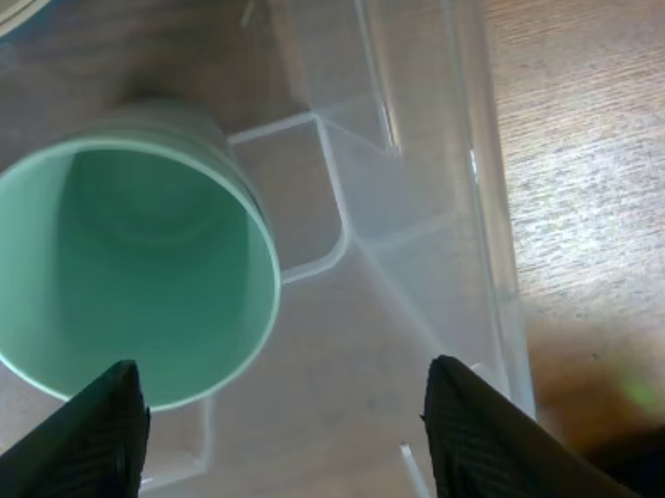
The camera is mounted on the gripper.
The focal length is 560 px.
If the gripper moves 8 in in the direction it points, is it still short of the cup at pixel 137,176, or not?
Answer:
Nope
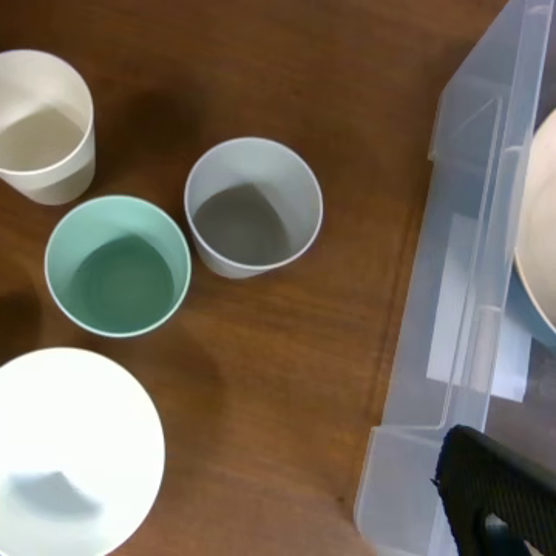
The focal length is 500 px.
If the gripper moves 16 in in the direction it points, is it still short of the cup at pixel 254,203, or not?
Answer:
Nope
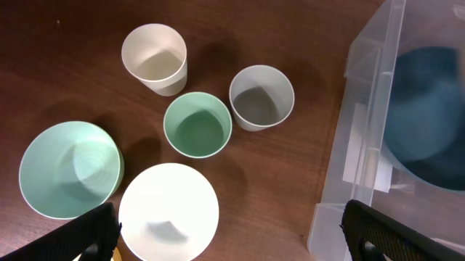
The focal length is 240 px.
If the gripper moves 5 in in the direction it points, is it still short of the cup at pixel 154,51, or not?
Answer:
Yep
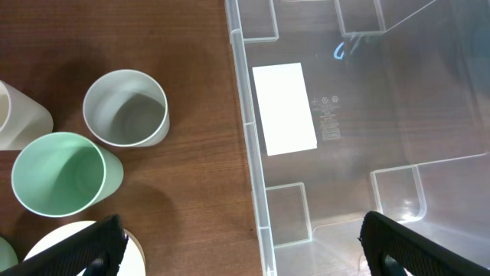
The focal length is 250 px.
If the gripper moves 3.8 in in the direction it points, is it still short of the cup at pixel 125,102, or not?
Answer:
Yep
